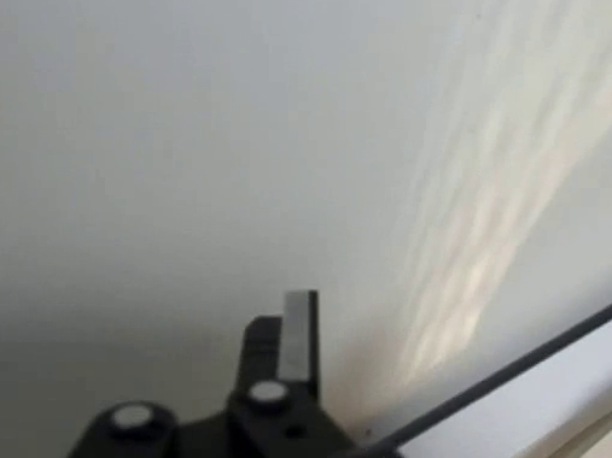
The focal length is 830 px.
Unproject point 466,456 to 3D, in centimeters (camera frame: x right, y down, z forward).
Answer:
(6.5, 9.2, 33.2)

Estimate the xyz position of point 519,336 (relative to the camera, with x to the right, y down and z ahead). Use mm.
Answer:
(95, 48, 366)

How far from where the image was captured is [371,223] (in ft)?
0.855

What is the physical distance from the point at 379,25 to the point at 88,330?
0.368 ft

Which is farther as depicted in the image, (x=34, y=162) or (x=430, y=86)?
(x=430, y=86)

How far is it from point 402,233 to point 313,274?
0.035m

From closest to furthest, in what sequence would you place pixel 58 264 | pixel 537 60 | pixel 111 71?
pixel 111 71 < pixel 58 264 < pixel 537 60

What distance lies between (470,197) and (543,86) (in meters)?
0.044

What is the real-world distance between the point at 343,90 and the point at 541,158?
0.100 m

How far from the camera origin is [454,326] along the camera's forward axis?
0.329 m

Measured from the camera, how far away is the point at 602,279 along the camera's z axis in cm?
37.3

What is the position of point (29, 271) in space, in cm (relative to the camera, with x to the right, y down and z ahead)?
(-6.7, 1.0, 20.1)

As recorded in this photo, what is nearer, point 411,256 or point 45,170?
point 45,170

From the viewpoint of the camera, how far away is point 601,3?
25.3 centimetres

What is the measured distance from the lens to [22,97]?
0.566 ft

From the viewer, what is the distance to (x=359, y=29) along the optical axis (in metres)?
0.209

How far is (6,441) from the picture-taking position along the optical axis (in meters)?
0.234

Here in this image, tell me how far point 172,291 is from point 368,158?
6.8cm

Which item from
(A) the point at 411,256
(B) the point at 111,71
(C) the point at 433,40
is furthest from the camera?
(A) the point at 411,256

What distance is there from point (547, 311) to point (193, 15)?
9.50 inches

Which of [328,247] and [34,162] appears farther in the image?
[328,247]

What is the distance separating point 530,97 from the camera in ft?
0.866

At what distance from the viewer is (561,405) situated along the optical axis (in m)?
0.343
